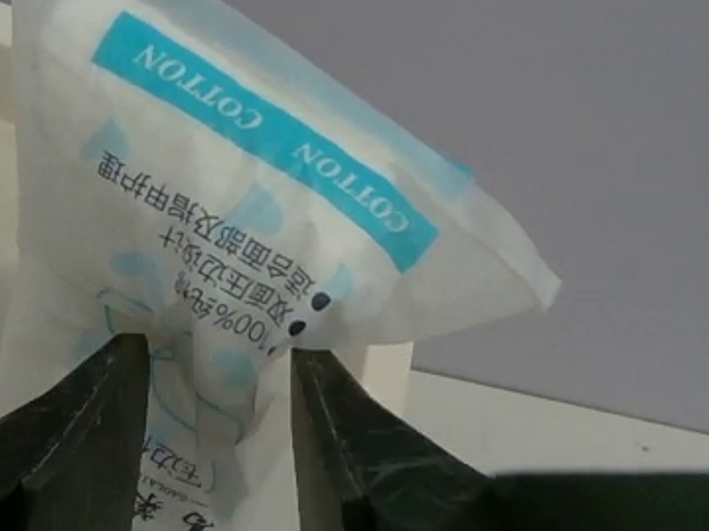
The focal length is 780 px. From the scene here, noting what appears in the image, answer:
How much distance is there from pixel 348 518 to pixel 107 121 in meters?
0.074

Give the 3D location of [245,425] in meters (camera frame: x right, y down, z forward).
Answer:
(-0.021, 0.030, 0.144)

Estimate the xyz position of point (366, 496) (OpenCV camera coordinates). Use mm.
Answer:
(1, 22, 75)

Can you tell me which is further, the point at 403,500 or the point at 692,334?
the point at 692,334

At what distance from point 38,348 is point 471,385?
0.453 metres

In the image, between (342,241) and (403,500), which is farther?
(342,241)

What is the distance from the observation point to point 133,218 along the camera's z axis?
0.411ft

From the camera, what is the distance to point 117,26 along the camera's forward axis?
114mm

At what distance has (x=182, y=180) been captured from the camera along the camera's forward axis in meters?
0.122

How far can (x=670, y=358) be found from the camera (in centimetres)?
52.9

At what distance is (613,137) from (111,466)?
0.976ft

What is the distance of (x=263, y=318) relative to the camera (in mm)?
133

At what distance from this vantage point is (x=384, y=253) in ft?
0.429

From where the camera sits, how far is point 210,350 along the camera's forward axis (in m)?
0.136

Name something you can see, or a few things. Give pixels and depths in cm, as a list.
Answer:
- white-and-blue cotton pack [220, 180]: 12.3 cm

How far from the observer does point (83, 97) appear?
0.381ft

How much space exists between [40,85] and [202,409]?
0.212 ft

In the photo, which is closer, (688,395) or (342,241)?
(342,241)
